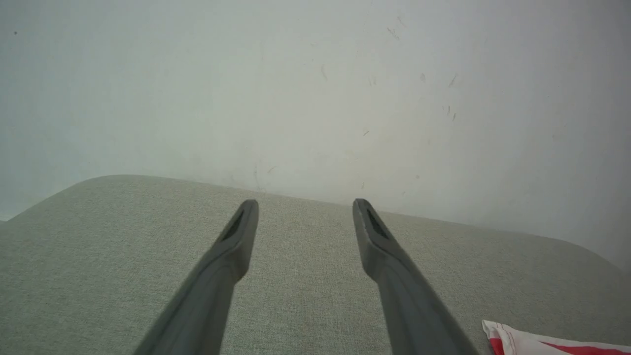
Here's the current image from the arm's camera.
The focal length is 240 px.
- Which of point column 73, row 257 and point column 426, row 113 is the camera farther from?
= point column 426, row 113
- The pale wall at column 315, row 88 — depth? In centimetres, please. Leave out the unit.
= 51.1
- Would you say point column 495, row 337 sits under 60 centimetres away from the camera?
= yep
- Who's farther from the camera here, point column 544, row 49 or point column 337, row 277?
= point column 544, row 49
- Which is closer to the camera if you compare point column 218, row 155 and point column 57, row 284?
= point column 57, row 284
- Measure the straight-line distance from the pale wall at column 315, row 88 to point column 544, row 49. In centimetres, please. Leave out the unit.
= 47.5
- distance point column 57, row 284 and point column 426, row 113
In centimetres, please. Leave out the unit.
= 62.3
